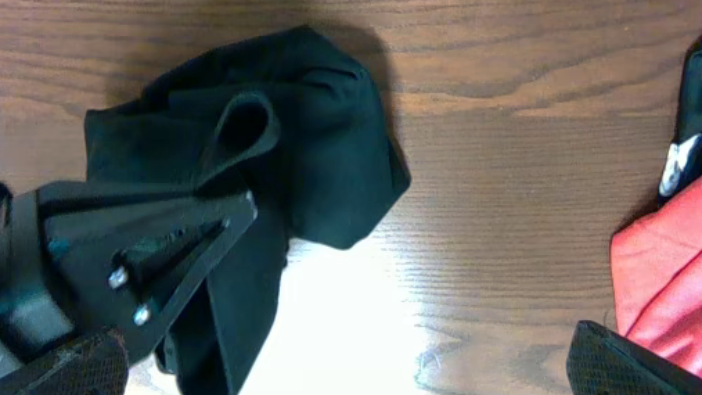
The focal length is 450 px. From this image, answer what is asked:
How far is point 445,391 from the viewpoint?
1.232 feet

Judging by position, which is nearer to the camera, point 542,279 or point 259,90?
point 259,90

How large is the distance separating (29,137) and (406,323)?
1.129 feet

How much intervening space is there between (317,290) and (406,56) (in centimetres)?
19.5

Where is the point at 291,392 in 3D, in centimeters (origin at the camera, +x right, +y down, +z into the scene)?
(-5.1, 16.8, 38.6)

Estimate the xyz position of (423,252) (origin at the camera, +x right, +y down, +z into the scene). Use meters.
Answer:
(0.057, 0.044, 0.356)

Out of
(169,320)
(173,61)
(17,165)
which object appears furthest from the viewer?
(17,165)

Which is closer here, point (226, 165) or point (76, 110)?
point (226, 165)

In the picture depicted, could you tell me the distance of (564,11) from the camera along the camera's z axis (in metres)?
0.317

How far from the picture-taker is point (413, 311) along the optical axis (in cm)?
36.5

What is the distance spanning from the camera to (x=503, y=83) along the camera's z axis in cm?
32.8

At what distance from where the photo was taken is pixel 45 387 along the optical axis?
7.1cm

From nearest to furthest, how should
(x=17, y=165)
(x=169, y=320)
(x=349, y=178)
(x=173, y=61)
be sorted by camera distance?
(x=169, y=320), (x=349, y=178), (x=173, y=61), (x=17, y=165)

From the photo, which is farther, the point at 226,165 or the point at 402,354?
the point at 402,354

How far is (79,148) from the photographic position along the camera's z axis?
360 millimetres

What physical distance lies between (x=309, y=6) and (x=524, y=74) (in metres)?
0.164

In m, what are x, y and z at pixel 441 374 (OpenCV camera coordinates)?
(0.074, 0.147, 0.373)

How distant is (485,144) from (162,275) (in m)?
0.243

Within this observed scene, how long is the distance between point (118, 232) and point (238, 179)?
0.061 m

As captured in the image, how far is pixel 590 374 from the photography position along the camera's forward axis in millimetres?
85

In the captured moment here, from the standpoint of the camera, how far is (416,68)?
1.085 feet

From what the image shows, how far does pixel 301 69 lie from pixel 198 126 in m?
0.081

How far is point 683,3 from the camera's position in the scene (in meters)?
0.310
